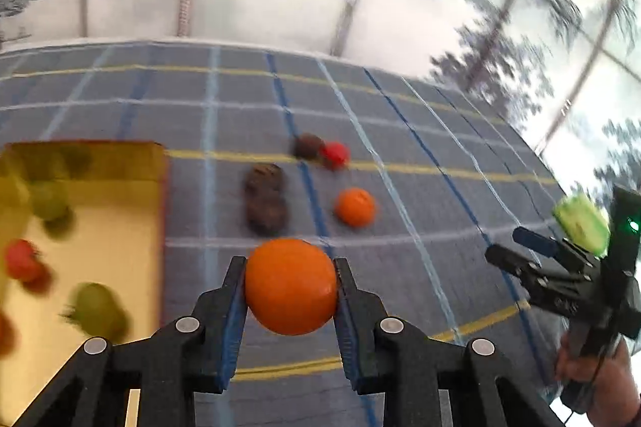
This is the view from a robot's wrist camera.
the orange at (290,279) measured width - 2.9 cm.
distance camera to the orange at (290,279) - 9.3 cm.
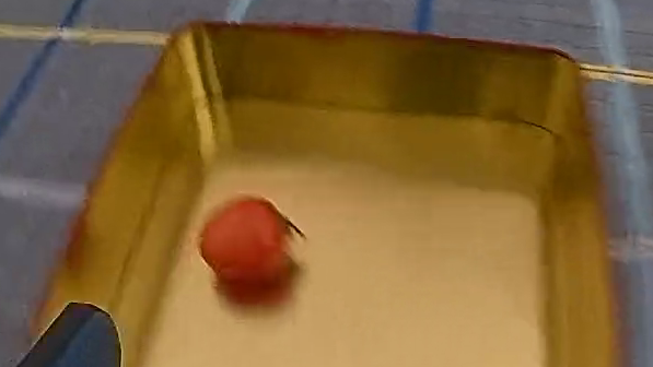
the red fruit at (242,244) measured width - 3.4 cm.
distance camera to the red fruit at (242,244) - 23.3 cm.
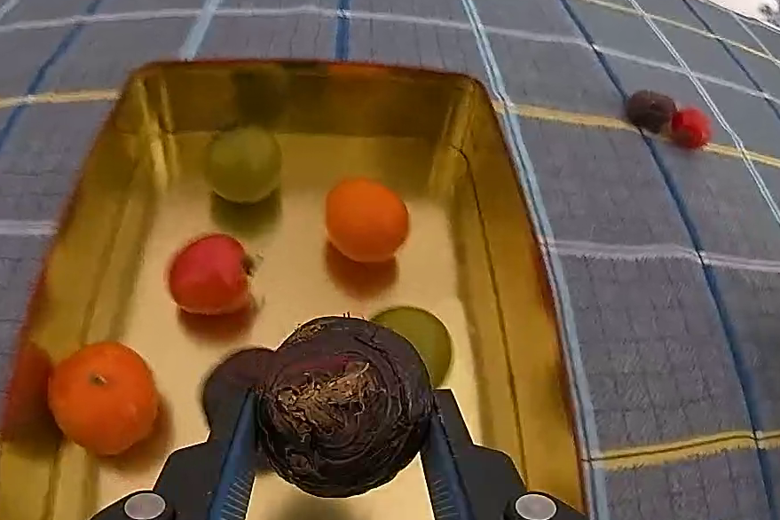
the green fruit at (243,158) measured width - 3.4 cm.
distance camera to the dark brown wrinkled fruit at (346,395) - 10.5 cm.
